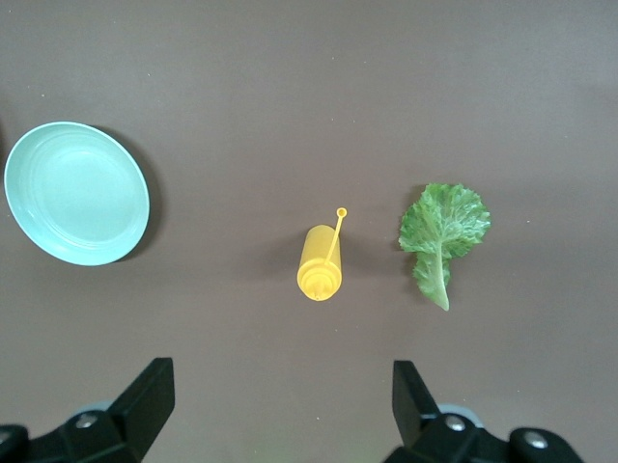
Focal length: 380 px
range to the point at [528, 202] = 50.8 cm.
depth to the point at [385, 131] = 49.0 cm.
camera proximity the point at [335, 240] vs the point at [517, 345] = The point at [335, 240].
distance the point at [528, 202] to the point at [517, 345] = 22.7 cm.
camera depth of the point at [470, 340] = 57.3 cm.
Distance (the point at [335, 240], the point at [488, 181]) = 23.2 cm.
